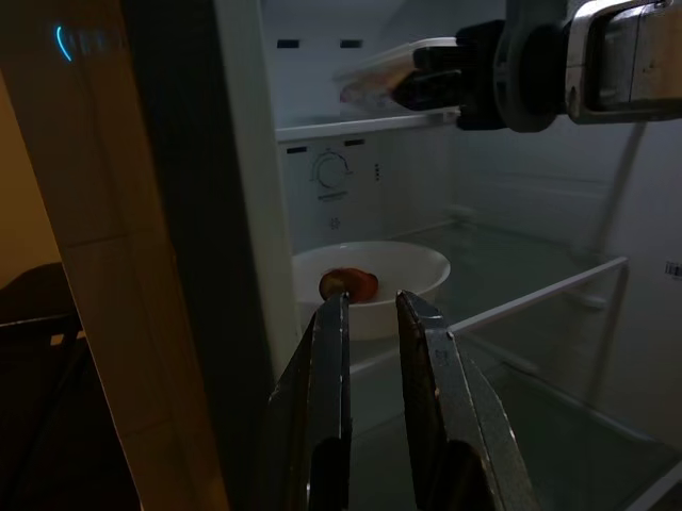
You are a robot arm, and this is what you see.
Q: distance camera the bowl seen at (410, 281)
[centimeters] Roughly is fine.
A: Depth: 44 cm.
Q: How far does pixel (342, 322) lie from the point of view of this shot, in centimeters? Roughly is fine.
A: I'd estimate 9 cm.
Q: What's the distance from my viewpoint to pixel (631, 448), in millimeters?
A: That's 542 mm.
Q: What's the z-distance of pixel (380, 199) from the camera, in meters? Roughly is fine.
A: Approximately 0.65 m.
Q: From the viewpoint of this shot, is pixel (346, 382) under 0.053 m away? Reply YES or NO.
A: NO.
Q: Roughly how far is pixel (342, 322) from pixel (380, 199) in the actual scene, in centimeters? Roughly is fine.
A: That's roughly 57 cm.
